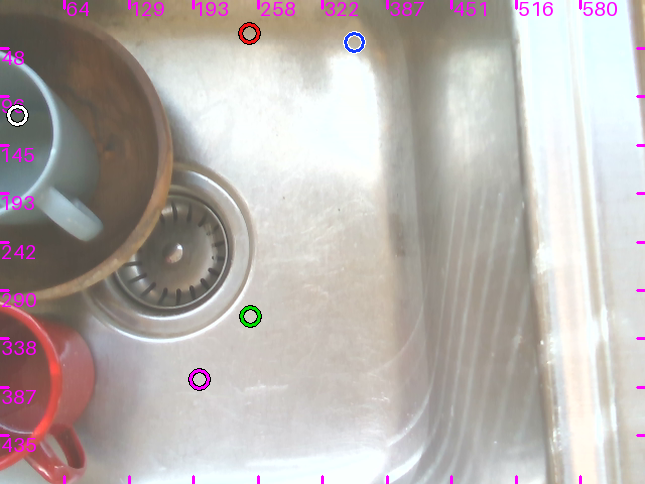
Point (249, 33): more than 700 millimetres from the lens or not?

no

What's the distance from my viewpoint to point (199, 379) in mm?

I'd estimate 365 millimetres.

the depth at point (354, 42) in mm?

I'd say 378 millimetres.

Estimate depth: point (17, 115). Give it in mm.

About 353 millimetres from the camera.

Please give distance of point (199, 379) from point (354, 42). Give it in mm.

It's about 225 millimetres.

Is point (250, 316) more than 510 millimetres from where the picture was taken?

no

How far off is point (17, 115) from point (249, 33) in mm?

Best guess: 143 millimetres.

